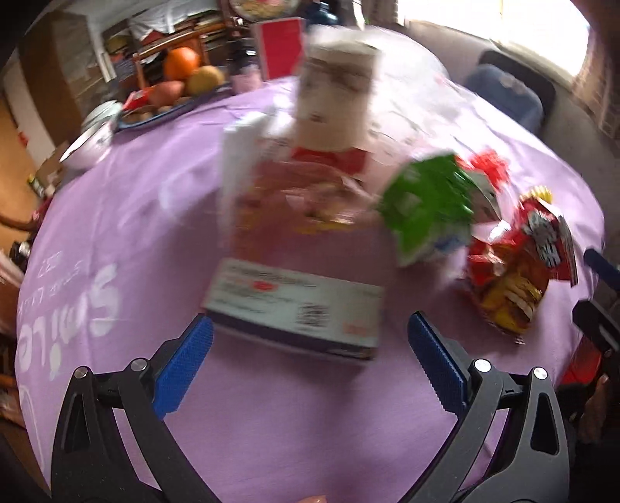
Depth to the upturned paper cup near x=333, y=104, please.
14.4 cm

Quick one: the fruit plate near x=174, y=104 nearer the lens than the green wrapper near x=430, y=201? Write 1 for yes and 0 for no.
0

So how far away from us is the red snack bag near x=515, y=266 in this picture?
10.3 cm

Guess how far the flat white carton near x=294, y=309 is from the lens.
12.8 cm

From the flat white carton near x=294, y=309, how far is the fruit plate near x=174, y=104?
47.0 cm

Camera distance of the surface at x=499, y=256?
10.8 cm

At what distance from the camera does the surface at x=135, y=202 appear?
21.9 cm

